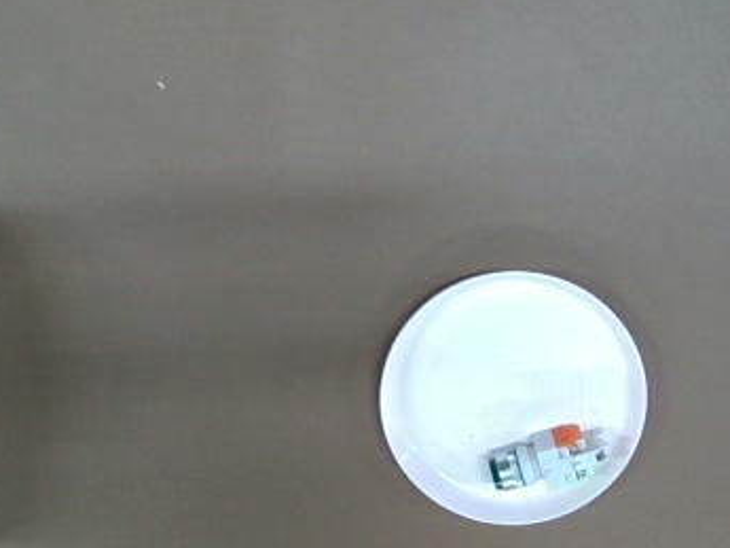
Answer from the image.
I need the actual distance from the point at (227, 66) to the pink plate seen at (479, 358), not the on-screen one. No need to be exact. Don't use digits. Answer: Twenty-six centimetres
How far apart are the point at (718, 337) and the point at (642, 345) in real space, point to point? No need to be exact. Don't use digits. Answer: Five centimetres
In the actual world, the point at (498, 212) is how far from the point at (339, 206)? No need to be exact. Don't use digits. Answer: Eleven centimetres
What's the z-distance of the pink plate seen at (479, 358) from the camera? No need to be exact. Don't use digits. Answer: Fifty-seven centimetres
Let me know the depth of the point at (227, 66). No need to be exact. Don't use digits. Answer: Fifty-six centimetres
What's the range from the camera to the point at (718, 337)? No need to be exact. Don't use digits. Answer: Fifty-five centimetres
